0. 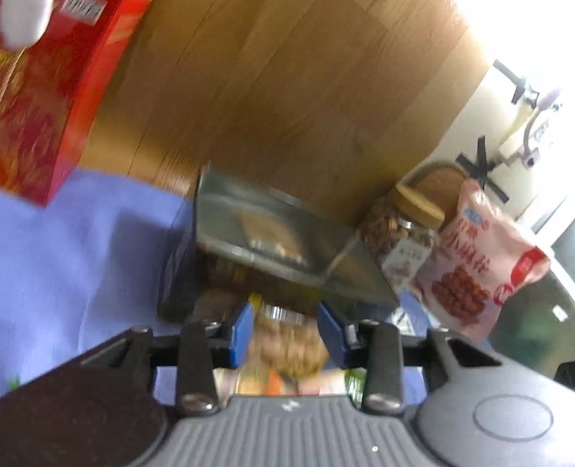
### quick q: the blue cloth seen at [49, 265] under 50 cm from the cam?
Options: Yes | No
Yes

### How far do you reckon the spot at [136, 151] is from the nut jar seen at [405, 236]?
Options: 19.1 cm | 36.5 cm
36.5 cm

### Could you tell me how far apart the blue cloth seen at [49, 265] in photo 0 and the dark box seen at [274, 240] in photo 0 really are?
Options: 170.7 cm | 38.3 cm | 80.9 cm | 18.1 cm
18.1 cm

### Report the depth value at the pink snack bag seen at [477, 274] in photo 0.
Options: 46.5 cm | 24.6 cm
46.5 cm

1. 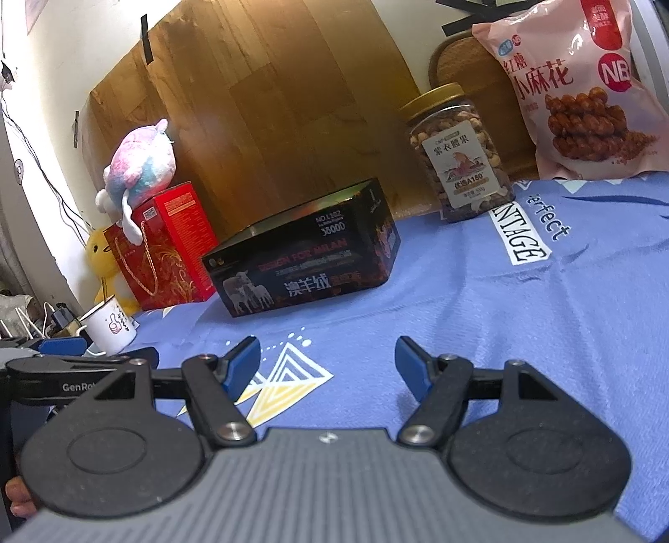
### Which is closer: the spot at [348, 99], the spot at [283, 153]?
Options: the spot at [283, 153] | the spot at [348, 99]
the spot at [348, 99]

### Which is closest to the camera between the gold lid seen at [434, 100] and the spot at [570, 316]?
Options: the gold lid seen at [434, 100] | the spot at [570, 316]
the spot at [570, 316]

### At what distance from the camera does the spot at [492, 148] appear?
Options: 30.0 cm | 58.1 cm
30.0 cm

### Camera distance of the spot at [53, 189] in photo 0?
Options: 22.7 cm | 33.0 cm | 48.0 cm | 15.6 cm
22.7 cm

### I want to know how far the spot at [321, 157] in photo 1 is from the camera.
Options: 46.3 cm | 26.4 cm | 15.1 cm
46.3 cm

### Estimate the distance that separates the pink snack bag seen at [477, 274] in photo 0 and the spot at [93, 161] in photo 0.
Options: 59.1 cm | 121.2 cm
59.1 cm

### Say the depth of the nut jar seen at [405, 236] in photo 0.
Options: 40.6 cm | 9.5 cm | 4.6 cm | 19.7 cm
40.6 cm

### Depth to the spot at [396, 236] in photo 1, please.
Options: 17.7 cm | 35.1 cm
35.1 cm

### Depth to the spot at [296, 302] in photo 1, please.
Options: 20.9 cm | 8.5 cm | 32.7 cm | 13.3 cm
32.7 cm

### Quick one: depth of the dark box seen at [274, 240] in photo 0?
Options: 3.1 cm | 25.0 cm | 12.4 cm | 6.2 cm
25.0 cm

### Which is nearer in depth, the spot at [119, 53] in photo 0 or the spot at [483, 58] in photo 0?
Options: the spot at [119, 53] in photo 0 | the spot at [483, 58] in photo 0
the spot at [119, 53] in photo 0

